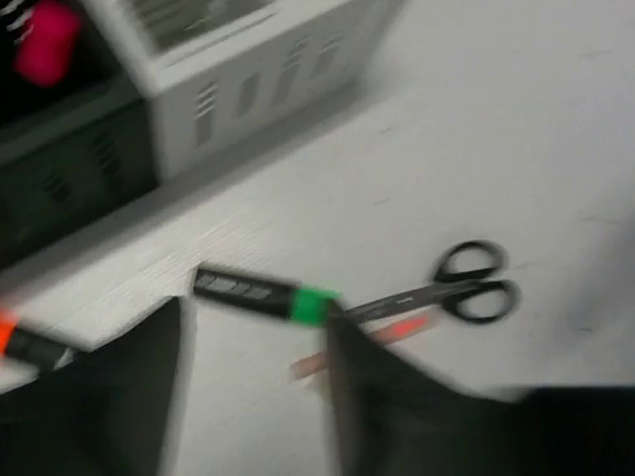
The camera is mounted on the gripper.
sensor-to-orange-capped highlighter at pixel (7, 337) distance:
30.1 centimeters
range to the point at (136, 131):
26.7 centimeters
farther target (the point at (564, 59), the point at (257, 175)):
the point at (564, 59)
